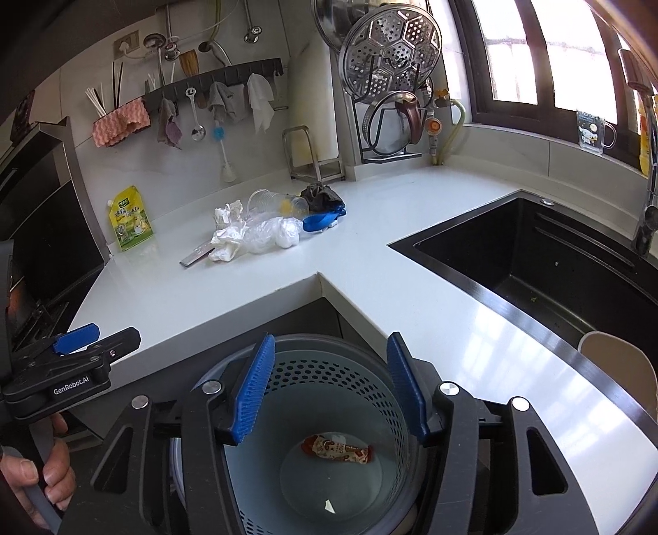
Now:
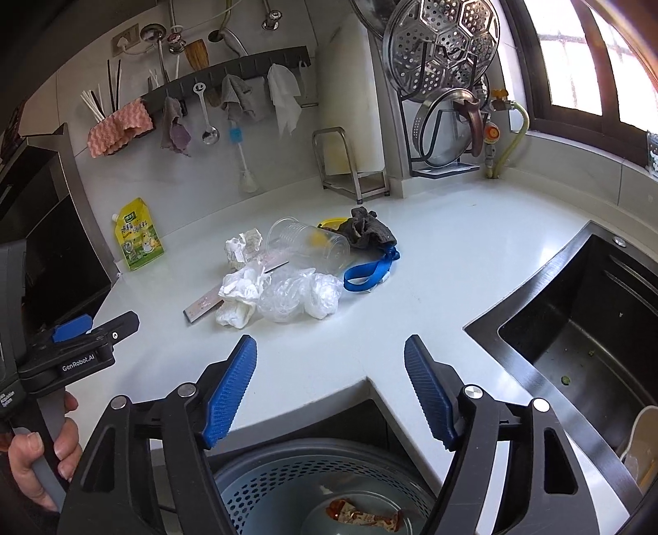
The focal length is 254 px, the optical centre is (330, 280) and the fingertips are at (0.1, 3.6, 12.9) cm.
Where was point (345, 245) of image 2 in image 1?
[305, 205]
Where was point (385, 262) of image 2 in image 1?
[333, 213]
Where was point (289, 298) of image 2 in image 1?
[265, 232]
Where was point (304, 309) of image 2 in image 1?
[275, 241]
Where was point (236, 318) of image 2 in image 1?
[225, 254]
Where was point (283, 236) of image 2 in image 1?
[259, 202]
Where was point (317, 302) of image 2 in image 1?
[284, 234]
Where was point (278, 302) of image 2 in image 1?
[257, 235]
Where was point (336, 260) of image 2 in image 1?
[298, 214]
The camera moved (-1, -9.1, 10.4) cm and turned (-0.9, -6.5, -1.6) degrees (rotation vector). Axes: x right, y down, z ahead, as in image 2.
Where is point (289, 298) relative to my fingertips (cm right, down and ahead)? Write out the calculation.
Match in image 1: (265, 232)
Lens distortion: small
Corrected for the turn = (265, 232) rotated by (0.9, 6.5, 1.6) degrees = (296, 228)
Parallax in y = 228 - 298 = -70 px
Pixels from centre = 228 - 280 = -52 px
Depth = (focal length * move down - pixels from centre * move ahead) / parallax = (254 * (-9.1) - (-52) * 10.4) / (-70) = (-2311.4 - (-540.8)) / (-70) = -1770.6 / (-70) = 25.3 cm
Right of the camera = (x - centre x) * depth / focal length = (289 - 330) * 25.3 / 254 = -4.1 cm
Down from the camera = (y - centre y) * depth / focal length = (298 - 280) * 25.3 / 254 = 1.8 cm
Offset = (right, down, depth) - fingertips = (-4.1, 1.8, 25.3) - (0.1, 3.6, 12.9) = (-4.2, -1.8, 12.4) cm
Between the fingers? no
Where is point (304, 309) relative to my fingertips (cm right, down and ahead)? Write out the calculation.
Match in image 1: (275, 241)
Lens distortion: small
Corrected for the turn = (275, 241) rotated by (0.9, 6.5, 1.6) degrees = (306, 237)
Parallax in y = 237 - 309 = -72 px
Pixels from centre = 237 - 280 = -43 px
Depth = (focal length * move down - pixels from centre * move ahead) / parallax = (254 * (-9.1) - (-43) * 10.4) / (-72) = (-2311.4 - (-447.2)) / (-72) = -1864.2 / (-72) = 25.9 cm
Right of the camera = (x - centre x) * depth / focal length = (304 - 330) * 25.9 / 254 = -2.7 cm
Down from the camera = (y - centre y) * depth / focal length = (309 - 280) * 25.9 / 254 = 3.0 cm
Offset = (right, down, depth) - fingertips = (-2.7, 3.0, 25.9) - (0.1, 3.6, 12.9) = (-2.8, -0.6, 13.0) cm
Between the fingers? no
